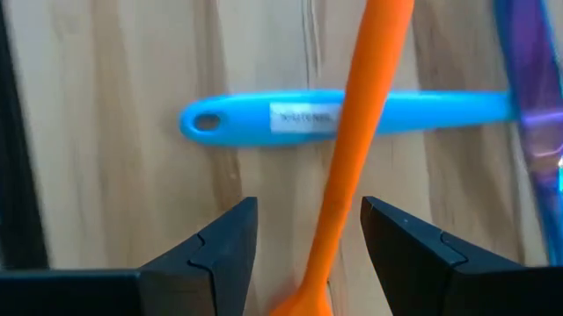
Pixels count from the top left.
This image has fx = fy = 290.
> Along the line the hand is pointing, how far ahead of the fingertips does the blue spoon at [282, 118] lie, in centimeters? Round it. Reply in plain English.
The remaining forward travel before the fingers are even with the blue spoon at [282, 118] is 2 cm.
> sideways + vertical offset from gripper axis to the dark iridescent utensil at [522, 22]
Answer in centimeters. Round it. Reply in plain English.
Aligning the claw with the dark iridescent utensil at [522, 22] in gripper coordinates takes 8 cm right and 7 cm up.
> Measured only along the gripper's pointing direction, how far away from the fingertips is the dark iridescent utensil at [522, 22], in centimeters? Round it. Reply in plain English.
The forward distance from the fingertips along the approach axis to the dark iridescent utensil at [522, 22] is 3 cm.
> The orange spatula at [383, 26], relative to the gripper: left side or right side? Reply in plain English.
The orange spatula at [383, 26] lies to the gripper's right.
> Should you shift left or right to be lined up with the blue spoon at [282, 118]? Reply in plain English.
With the gripper as reference, the blue spoon at [282, 118] sits to the left.
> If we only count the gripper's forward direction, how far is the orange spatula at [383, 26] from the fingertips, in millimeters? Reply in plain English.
Measured along the approach axis, the fingertips are short of the orange spatula at [383, 26] by 16 mm.
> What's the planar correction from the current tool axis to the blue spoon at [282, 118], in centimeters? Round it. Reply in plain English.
In the gripper's own frame, pointing the fingers straight at the blue spoon at [282, 118] calls for a shift of 1 cm left and 3 cm up.
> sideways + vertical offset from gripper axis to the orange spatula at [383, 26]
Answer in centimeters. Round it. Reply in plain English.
The alignment correction needed for the orange spatula at [383, 26] in gripper coordinates is 2 cm right and 6 cm up.
